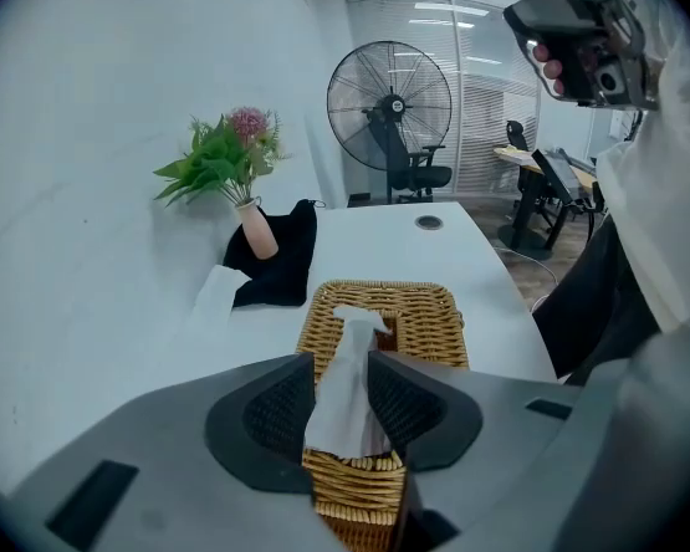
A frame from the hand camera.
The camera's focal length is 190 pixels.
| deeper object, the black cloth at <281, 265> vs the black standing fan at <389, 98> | black standing fan |
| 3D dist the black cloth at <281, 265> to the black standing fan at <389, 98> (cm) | 113.7 |
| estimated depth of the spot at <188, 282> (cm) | 30.3 |
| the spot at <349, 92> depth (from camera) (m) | 0.752 |
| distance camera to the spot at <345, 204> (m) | 1.988 |
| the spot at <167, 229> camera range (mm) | 251 |
